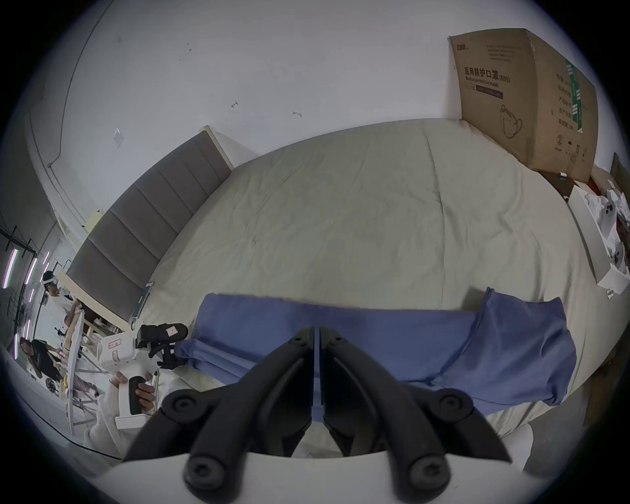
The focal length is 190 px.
Seen from the camera, of pixel <342, 230> and pixel <311, 118> the further one is pixel <311, 118>.
From the lens, pixel <403, 193> is about 0.380 metres away.
Pixel <342, 230> and pixel <445, 235> sit about 0.198 metres from each other.
The camera is separated from pixel <445, 235> by 0.276 metres.
